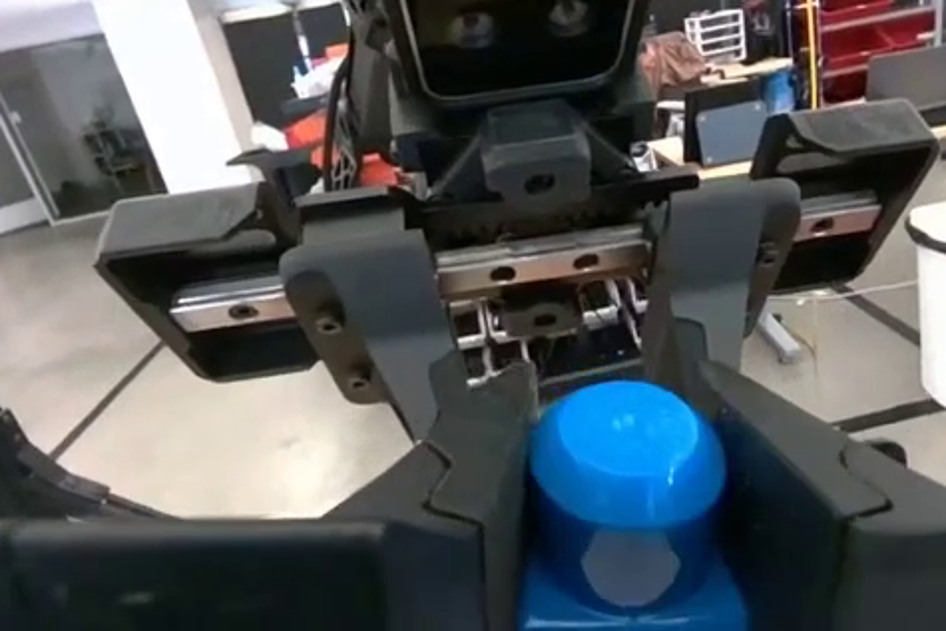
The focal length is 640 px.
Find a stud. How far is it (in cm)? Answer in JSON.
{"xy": [626, 462], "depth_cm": 8.0}
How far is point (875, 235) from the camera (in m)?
0.168
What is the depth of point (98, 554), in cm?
3.4
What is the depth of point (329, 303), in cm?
13.5
